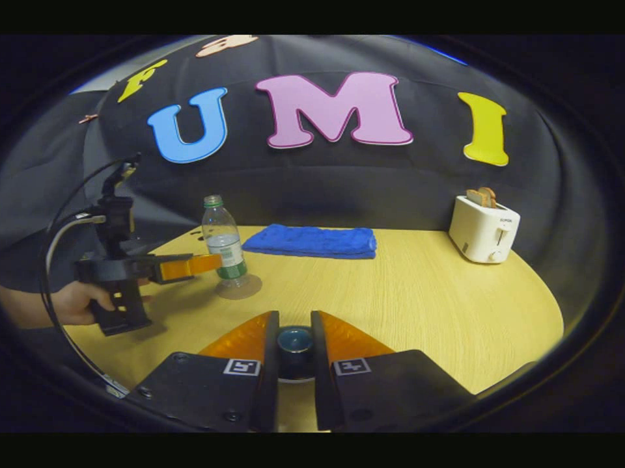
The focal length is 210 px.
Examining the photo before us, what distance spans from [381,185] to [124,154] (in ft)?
3.422

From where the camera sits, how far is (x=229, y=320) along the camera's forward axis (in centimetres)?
32.4

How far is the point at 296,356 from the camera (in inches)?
3.83

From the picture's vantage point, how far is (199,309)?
34.9 cm

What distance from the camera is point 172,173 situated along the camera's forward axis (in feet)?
2.126

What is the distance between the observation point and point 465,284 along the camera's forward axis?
362 millimetres

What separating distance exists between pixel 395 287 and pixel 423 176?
0.371 meters

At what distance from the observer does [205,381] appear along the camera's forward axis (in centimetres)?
5.1

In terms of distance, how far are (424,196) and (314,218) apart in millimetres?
357

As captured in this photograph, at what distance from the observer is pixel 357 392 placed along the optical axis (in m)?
0.052

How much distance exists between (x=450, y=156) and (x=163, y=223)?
3.720ft

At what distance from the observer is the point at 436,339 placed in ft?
0.811

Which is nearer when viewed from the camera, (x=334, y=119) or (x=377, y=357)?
(x=377, y=357)

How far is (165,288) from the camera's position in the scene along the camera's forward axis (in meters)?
0.417

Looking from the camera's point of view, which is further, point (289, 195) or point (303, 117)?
point (289, 195)

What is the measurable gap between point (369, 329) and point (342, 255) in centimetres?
25.8

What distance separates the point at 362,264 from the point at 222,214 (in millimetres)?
330

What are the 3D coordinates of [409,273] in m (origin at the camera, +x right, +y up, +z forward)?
(0.217, -0.092, 0.433)

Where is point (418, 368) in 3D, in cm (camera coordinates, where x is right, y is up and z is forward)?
(4.5, -5.9, 6.2)

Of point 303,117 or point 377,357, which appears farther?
point 303,117

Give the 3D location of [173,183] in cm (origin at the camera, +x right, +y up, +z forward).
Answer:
(-51.9, 23.7, 67.7)

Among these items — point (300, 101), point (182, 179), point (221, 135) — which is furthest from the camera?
point (182, 179)

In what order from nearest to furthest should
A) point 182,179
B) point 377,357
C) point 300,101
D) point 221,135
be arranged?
point 377,357
point 300,101
point 221,135
point 182,179
